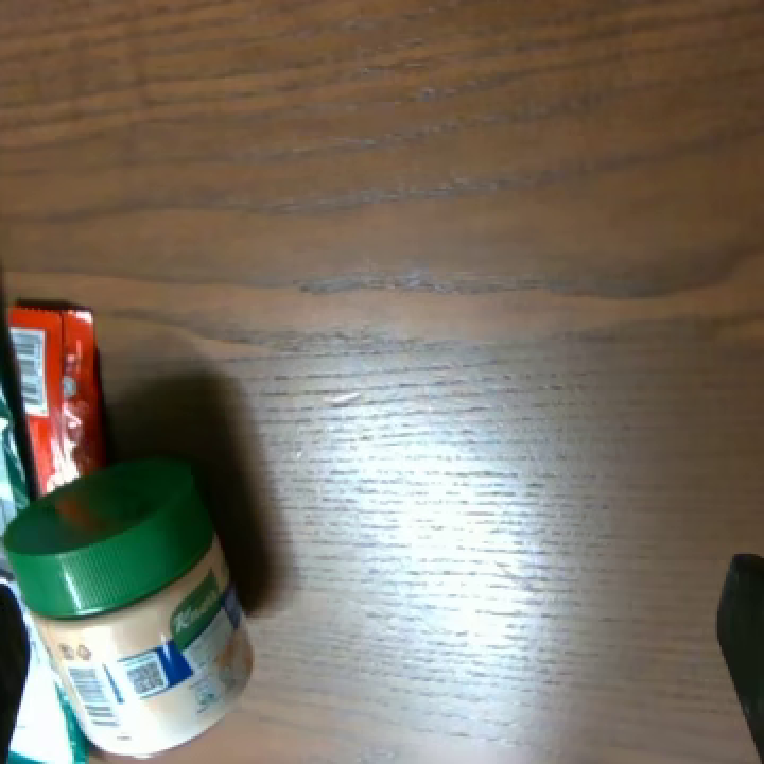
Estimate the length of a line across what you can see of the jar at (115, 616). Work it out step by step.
Actual size: about 6.2 cm
Edges: (44, 644), (228, 573)
Apparent size = sqrt((228 - 44)^2 + (644 - 573)^2) = 197 px
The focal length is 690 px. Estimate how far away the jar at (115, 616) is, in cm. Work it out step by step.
Distance = focal length * actual size / apparent size = 690 * 6.2 / 197 = 21.7 cm
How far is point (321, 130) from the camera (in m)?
0.204
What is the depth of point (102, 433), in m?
0.265
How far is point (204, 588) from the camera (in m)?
0.233
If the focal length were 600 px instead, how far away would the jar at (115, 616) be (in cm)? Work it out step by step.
Distance = focal length * actual size / apparent size = 600 * 6.2 / 197 = 18.9 cm
